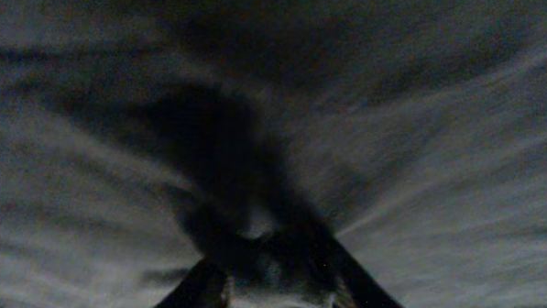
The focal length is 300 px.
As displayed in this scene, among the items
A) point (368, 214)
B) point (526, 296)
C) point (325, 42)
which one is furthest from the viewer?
point (526, 296)

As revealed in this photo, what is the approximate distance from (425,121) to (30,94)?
8.5 centimetres

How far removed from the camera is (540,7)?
0.05 meters

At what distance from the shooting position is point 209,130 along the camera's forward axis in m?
0.07

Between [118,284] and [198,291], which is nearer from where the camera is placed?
[198,291]

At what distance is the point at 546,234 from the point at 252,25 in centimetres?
9.9

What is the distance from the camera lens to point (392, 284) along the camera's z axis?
0.10m

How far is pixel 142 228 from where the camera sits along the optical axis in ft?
0.29

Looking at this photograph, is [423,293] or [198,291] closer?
[198,291]

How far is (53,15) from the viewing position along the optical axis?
5.4 centimetres

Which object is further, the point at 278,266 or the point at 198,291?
the point at 278,266

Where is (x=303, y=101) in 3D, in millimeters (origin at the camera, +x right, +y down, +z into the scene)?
(6, -11, 61)

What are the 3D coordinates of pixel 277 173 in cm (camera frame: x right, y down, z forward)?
(0.1, 0.5, 7.1)

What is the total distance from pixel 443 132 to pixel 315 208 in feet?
0.12

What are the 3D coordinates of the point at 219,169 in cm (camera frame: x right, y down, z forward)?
(-1.3, 0.4, 7.1)

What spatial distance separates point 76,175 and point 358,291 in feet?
0.24

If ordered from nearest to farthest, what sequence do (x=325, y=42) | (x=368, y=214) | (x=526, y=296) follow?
(x=325, y=42) < (x=368, y=214) < (x=526, y=296)

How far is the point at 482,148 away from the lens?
0.223ft

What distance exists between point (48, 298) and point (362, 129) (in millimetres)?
140

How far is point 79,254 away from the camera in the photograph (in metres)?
0.10

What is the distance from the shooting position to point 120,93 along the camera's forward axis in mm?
62

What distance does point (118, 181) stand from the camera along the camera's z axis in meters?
0.08

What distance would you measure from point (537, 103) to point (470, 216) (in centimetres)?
3.5
